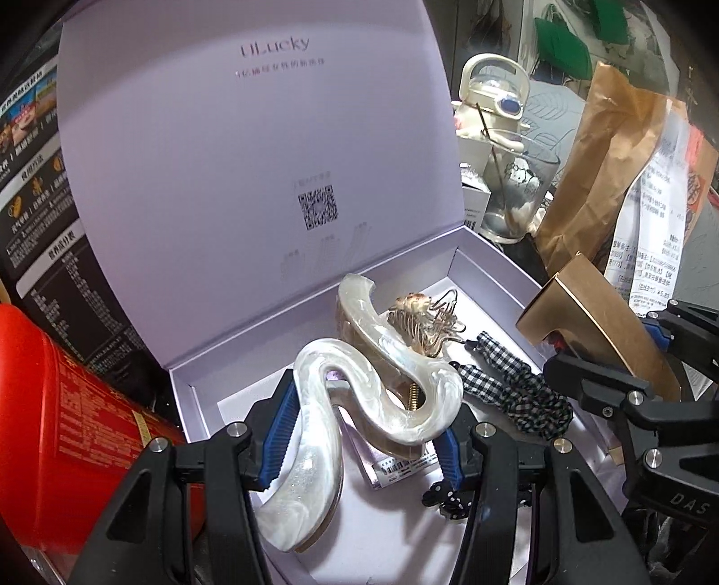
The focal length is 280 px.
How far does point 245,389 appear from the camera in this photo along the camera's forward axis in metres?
0.169

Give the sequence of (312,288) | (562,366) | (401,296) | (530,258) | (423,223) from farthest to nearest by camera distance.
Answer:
(530,258), (401,296), (423,223), (312,288), (562,366)

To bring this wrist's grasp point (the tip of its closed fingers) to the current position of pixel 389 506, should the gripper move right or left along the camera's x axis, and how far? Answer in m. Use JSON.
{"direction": "right", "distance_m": 0.019}

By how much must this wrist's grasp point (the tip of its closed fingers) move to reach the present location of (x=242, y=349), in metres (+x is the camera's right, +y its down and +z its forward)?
(-0.065, -0.009, 0.014)

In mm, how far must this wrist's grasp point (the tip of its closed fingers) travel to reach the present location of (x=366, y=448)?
45

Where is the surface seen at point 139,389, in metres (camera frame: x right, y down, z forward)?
(-0.150, 0.058, 0.140)

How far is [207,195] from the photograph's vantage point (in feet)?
0.331

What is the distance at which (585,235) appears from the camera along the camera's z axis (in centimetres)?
16.8

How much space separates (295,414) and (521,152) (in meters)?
0.346

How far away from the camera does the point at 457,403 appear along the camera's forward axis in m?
0.084

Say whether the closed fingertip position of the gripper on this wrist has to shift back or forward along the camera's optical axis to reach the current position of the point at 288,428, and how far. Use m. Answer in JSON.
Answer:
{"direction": "back", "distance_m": 0.043}

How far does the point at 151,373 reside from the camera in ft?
0.468

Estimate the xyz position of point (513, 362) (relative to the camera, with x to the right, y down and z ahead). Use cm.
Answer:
(10.3, 3.8, 15.9)

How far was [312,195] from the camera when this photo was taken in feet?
0.415

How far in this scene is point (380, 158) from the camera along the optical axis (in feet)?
0.444

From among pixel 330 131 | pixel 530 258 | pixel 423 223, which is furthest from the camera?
pixel 530 258

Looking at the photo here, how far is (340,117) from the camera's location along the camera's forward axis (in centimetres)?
11.5

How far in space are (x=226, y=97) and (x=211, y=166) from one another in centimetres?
3.3

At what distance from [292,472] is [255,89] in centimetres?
15.0

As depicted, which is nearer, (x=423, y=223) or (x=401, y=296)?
(x=423, y=223)

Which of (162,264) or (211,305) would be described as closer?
(162,264)

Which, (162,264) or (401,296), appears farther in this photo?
(401,296)

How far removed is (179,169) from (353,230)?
95 millimetres

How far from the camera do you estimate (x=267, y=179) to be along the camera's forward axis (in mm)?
112

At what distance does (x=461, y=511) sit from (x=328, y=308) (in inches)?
5.64

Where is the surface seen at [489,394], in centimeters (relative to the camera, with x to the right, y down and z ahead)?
(8.2, 5.6, 15.2)

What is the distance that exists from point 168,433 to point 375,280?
0.525 ft
